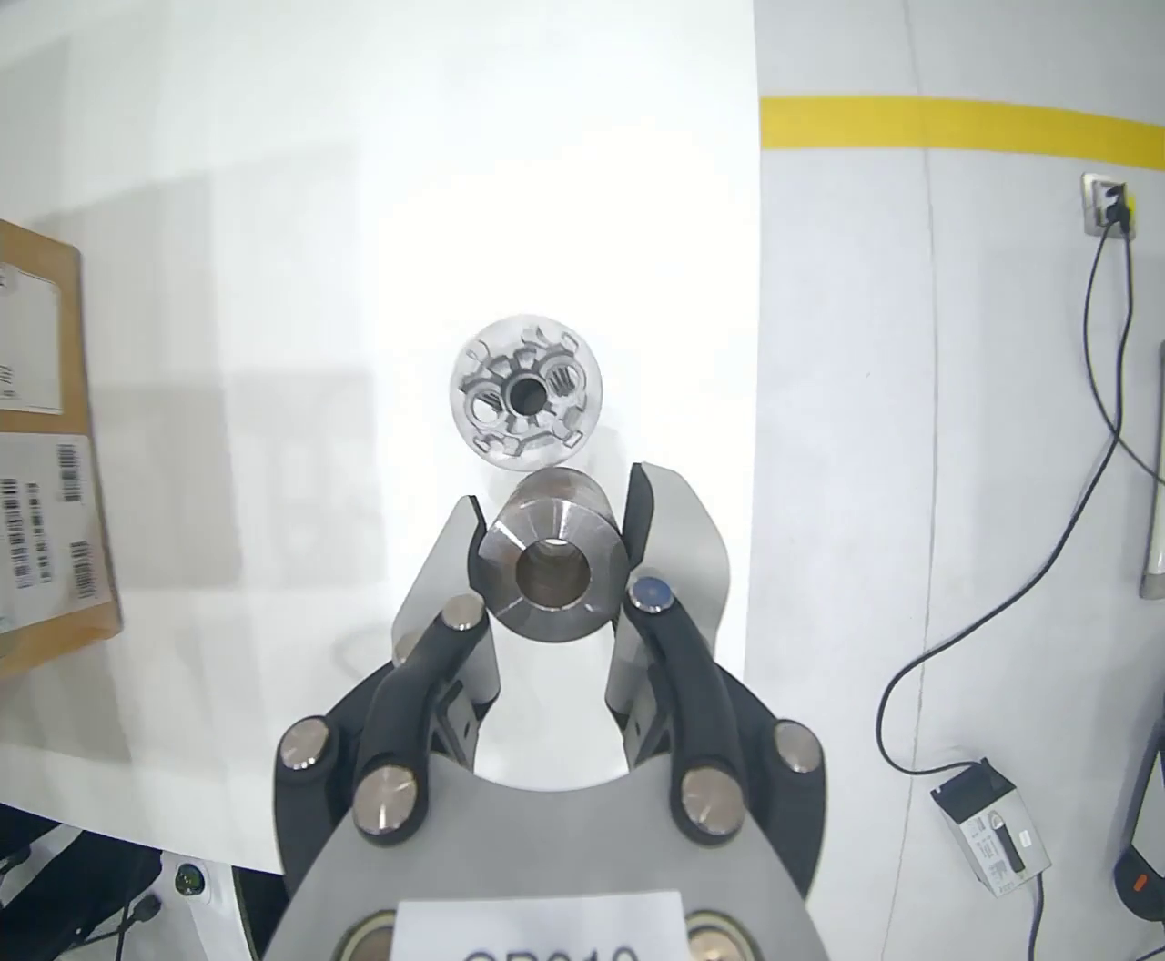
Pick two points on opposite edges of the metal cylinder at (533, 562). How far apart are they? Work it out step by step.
Actual size ≈ 3.5 cm
Edges: (483, 581), (618, 532)
Apparent size = √((618 − 483)² + (581 − 532)²) = 144 px
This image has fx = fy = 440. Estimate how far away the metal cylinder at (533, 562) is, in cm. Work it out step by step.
Depth = focal length × actual size ÷ apparent size = 440 × 3.5 ÷ 144 = 10.7 cm
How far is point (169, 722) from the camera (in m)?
0.25
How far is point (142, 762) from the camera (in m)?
0.26
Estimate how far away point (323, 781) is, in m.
0.06
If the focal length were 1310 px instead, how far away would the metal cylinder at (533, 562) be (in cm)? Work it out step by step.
Depth = focal length × actual size ÷ apparent size = 1310 × 3.5 ÷ 144 = 31.8 cm
